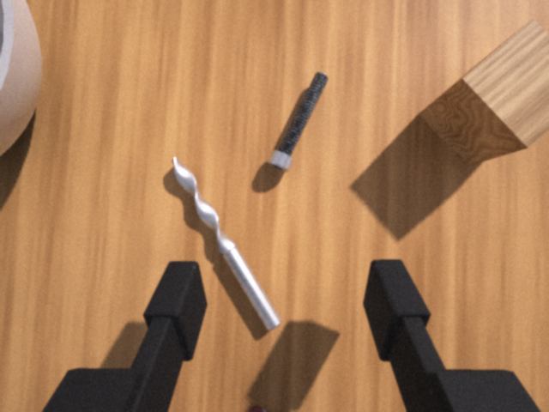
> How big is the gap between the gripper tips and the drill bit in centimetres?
2.7 centimeters
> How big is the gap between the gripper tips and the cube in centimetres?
8.6 centimeters
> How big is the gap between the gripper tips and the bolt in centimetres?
5.9 centimeters
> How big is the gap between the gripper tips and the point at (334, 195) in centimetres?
4.2 centimeters
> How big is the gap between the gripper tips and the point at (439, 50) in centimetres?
11.2 centimeters
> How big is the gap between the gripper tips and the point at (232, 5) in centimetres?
11.5 centimeters
